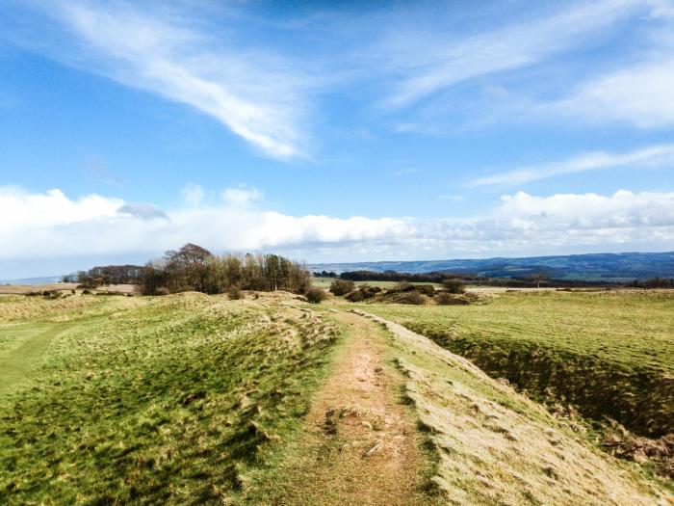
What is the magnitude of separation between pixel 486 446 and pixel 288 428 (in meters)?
6.57

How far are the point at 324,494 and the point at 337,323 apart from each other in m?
24.4

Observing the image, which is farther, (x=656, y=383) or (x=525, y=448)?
(x=656, y=383)

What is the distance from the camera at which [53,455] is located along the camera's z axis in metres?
15.8

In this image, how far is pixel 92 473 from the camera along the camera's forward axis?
45.2 feet

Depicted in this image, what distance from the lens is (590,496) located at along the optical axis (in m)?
11.2

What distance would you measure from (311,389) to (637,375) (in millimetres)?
20069

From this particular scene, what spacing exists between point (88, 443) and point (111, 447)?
1.58 metres

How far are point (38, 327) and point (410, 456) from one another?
5907 cm

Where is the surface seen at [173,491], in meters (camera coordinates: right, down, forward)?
(-4.68, 6.81, 11.20)

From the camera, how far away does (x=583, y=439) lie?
18.4 meters

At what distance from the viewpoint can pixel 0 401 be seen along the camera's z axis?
74.9ft

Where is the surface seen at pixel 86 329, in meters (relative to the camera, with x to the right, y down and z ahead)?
(-31.17, 9.45, 48.56)

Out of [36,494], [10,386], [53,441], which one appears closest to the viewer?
[36,494]

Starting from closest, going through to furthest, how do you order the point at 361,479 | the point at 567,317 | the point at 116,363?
the point at 361,479, the point at 116,363, the point at 567,317

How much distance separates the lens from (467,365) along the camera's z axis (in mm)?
26516

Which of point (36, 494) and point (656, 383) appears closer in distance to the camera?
point (36, 494)

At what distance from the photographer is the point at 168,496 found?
1109 cm

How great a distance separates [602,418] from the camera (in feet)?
68.1

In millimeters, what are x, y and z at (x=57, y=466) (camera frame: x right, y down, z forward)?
(-10514, 7999, 14688)

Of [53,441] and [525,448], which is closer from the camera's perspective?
[525,448]

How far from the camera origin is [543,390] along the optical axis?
25062 millimetres

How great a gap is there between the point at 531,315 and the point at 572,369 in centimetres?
2598
